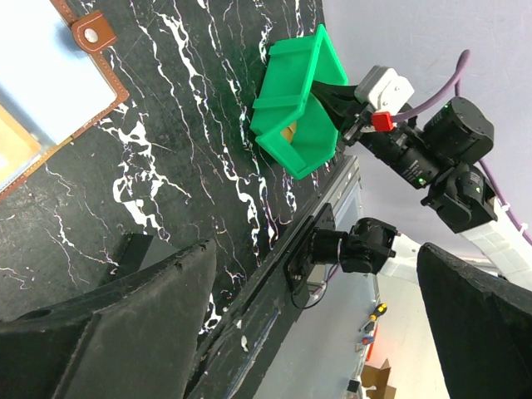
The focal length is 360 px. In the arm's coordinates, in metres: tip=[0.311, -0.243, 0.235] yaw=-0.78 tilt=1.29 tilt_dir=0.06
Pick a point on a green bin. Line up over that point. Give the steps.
Green bin: pixel (303, 61)
Going straight down, the gripper lands at: (9, 218)
Gap right in the image ≈ 0.309 m
Gap up in the image ≈ 0.179 m
Image right, in the arm's axes = (cos(yaw), sin(yaw)) = (cos(-0.78), sin(-0.78)) = (0.711, -0.703)
Image up, in the arm's axes = (-sin(yaw), cos(yaw)) = (0.703, 0.711)
Move = gap right × image right + gap up × image up = 0.309 × (0.711, -0.703) + 0.179 × (0.703, 0.711) = (0.346, -0.090) m
Target = tip + move = (0.311, -0.243) + (0.346, -0.090) = (0.657, -0.333) m
Distance to move = √(0.346² + (-0.090)²) = 0.358 m
Lined up to begin with (within 0.02 m)? 0.358 ≥ 0.02, so no
